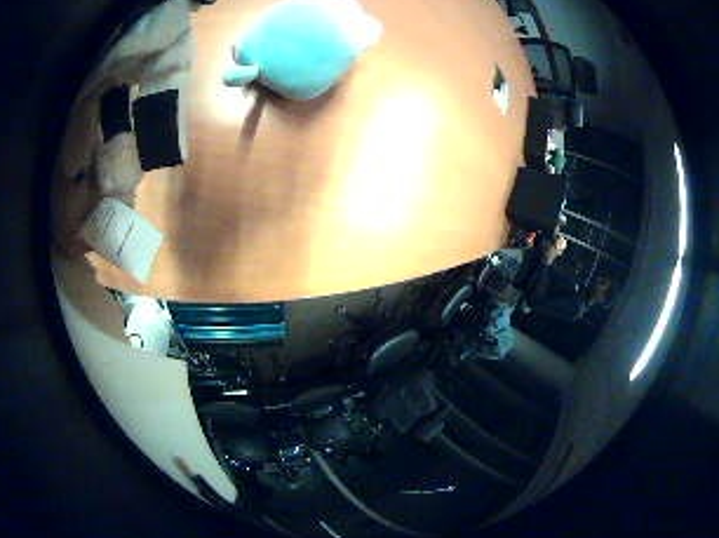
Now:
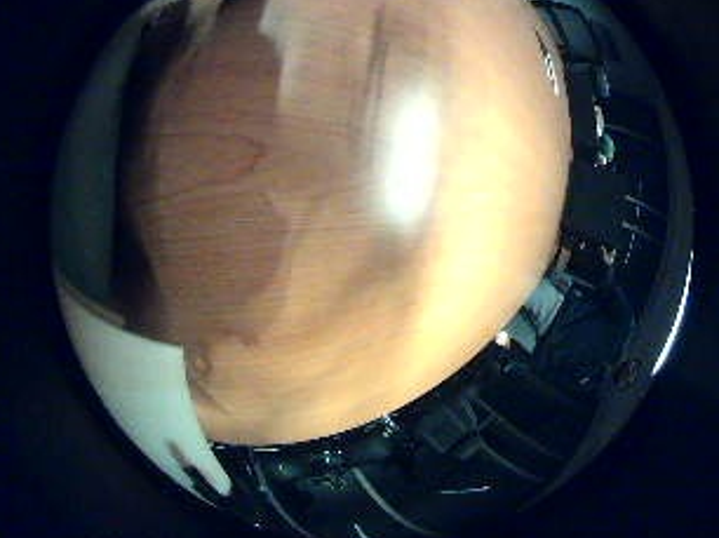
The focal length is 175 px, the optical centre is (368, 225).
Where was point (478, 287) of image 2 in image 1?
[425, 176]
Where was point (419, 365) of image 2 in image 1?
[396, 215]
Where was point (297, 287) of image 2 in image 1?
[371, 122]
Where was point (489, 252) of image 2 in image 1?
[430, 158]
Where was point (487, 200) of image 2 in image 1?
[426, 131]
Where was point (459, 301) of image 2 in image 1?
[416, 175]
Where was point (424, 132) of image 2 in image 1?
[405, 100]
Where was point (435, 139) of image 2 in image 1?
[408, 103]
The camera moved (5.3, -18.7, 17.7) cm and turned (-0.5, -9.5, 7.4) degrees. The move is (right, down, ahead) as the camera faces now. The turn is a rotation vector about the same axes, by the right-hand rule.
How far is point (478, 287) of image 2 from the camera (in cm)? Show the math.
Match in image 1: (425, 176)
Lens distortion: too large to triangulate
Depth ≈ 15.3 cm
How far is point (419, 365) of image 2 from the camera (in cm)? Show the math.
Match in image 1: (396, 215)
Lens distortion: too large to triangulate
Depth ≈ 15.6 cm
